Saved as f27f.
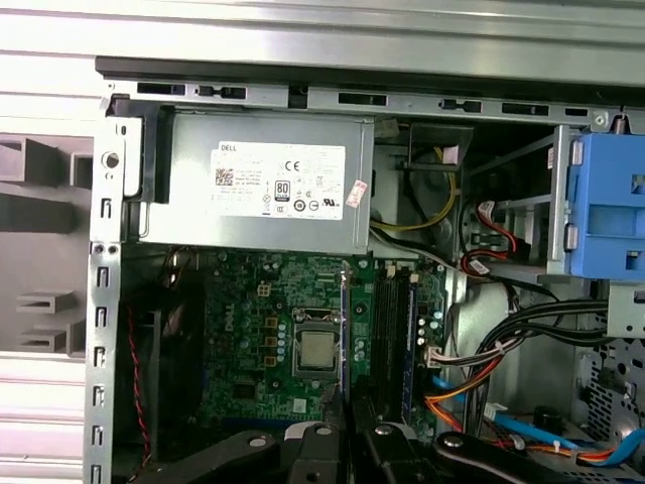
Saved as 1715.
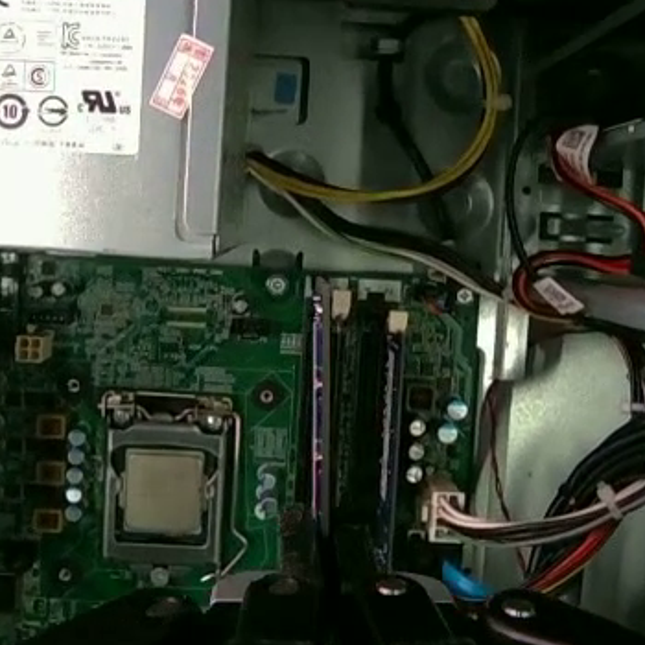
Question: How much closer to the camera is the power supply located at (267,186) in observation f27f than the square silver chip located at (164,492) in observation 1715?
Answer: 4.7 cm

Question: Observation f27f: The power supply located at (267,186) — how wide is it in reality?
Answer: 7.7 cm

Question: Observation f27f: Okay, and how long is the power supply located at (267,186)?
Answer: 11.4 cm

